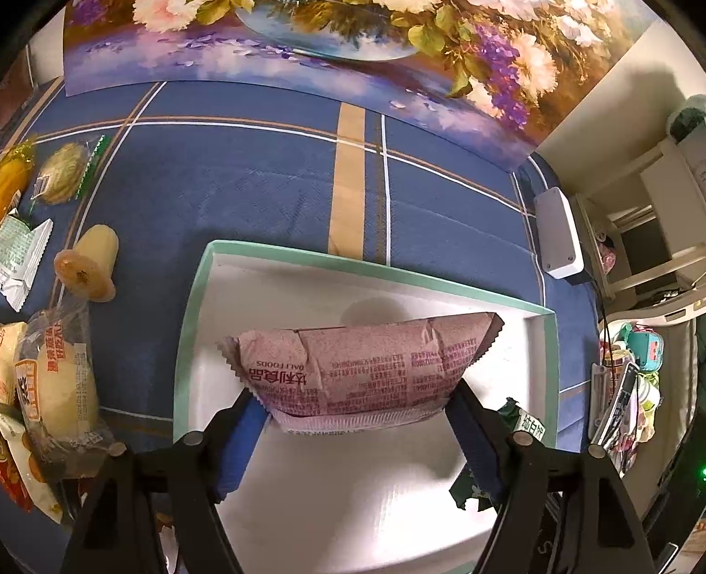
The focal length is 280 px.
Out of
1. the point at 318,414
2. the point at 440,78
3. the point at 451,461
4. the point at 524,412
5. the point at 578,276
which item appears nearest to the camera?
the point at 318,414

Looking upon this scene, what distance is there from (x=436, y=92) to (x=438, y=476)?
0.342 m

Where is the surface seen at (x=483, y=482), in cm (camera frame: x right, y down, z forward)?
(3.9, 5.7, 6.3)

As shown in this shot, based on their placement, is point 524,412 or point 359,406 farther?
point 524,412

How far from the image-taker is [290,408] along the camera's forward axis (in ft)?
0.285

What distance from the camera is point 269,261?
14.4cm

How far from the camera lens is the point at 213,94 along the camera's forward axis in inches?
7.67

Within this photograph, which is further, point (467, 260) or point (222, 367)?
point (467, 260)

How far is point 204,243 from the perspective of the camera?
6.29 inches

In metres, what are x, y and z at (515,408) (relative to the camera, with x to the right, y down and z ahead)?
(0.103, 0.075, 0.145)

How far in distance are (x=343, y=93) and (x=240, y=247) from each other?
0.663 ft

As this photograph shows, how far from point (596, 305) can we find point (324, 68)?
0.493 m

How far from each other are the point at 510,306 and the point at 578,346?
7.40 inches

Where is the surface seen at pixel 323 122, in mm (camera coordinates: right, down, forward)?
(-26, -150, 224)

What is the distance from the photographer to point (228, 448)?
0.213 ft

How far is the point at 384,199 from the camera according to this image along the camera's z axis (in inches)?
8.62

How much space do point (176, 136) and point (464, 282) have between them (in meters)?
0.268

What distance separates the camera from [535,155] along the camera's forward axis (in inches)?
15.17

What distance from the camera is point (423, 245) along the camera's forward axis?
0.219 m

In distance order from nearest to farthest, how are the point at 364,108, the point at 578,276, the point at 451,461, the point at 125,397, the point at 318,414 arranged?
the point at 318,414, the point at 125,397, the point at 451,461, the point at 364,108, the point at 578,276

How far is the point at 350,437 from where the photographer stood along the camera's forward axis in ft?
0.506

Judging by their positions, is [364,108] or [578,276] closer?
[364,108]

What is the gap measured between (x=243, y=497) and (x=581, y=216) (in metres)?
0.640
